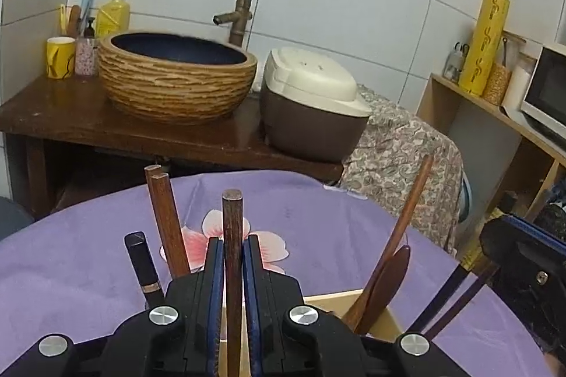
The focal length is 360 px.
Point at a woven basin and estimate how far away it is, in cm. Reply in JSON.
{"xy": [176, 78], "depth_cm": 67.8}
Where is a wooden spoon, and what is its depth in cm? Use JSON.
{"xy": [383, 282], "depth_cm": 20.3}
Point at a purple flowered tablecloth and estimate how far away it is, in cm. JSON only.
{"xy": [28, 288], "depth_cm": 31.4}
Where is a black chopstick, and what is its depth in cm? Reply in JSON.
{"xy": [143, 265], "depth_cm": 11.9}
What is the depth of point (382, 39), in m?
1.10
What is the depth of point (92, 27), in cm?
90.0
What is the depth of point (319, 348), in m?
0.07
